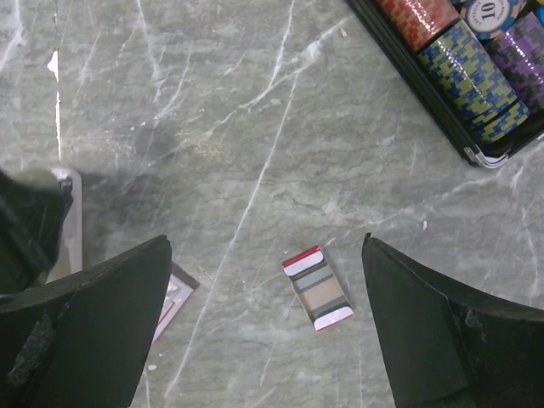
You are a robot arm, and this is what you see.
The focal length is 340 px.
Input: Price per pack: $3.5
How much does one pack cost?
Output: $3.5 per pack
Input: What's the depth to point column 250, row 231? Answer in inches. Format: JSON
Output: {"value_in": 12.1}
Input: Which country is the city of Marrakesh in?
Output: Marrakesh is in Morocco.
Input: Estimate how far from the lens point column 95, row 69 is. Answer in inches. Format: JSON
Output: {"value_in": 11.7}
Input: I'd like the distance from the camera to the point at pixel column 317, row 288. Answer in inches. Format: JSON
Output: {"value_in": 12.1}
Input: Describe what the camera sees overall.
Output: A grey, marble-patterned surface with white veins fills most of the view, with two dark gripper fingers reaching in from the bottom. A small rectangular item with red and white ends lies between the fingers, and a black tray of poker chips sits in the top right corner. Another flat item is partly hidden by the left finger, and a blurry dark object is at the left edge.
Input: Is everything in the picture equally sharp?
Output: No, the dark object at the left edge is blurry while the surface is fairly clear.
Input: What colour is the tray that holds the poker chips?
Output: The tray is black.
